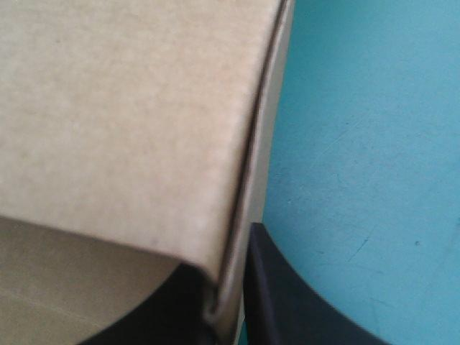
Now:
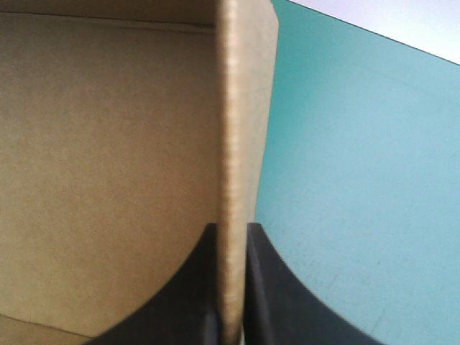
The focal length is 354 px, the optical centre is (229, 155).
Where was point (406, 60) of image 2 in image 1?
out of view
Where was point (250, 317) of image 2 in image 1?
on the gripper
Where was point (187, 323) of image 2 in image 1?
on the gripper
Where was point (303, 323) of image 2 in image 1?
on the gripper
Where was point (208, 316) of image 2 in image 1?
on the gripper
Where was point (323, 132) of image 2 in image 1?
out of view
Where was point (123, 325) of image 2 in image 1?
on the gripper
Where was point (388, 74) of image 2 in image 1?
out of view
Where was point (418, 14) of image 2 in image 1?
out of view
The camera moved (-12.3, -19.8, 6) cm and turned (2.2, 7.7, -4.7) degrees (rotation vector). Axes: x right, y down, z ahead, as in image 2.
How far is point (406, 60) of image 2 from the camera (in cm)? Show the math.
Same point in image 1: out of view, so can't triangulate
Depth ≈ 40.4 cm
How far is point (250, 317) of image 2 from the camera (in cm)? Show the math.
Same point in image 1: it moves with the camera, so can't triangulate
Depth ≈ 8.0 cm
